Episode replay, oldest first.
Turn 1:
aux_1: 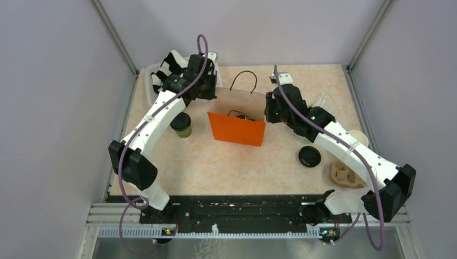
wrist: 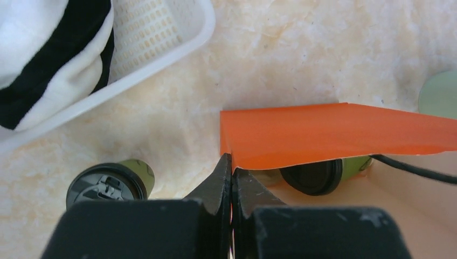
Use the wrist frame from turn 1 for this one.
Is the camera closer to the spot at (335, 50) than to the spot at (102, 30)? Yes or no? No.
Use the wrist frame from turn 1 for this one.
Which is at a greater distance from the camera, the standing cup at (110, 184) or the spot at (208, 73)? The spot at (208, 73).
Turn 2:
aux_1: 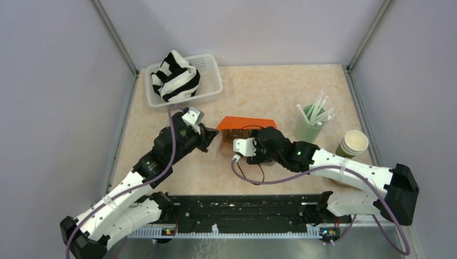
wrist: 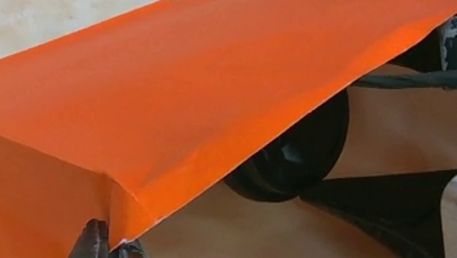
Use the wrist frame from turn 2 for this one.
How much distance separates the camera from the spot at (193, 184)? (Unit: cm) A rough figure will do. About 14 centimeters.
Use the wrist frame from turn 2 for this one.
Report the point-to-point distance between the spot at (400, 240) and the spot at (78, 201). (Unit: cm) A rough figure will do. About 16 centimeters.
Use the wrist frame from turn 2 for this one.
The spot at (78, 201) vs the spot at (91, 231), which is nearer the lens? The spot at (91, 231).
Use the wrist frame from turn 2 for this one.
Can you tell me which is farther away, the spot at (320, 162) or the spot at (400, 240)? The spot at (320, 162).
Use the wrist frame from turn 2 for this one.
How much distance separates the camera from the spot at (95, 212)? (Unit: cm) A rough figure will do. About 15 centimeters.
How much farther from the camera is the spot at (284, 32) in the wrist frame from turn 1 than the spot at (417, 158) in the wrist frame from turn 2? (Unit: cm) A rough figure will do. 8 centimeters.
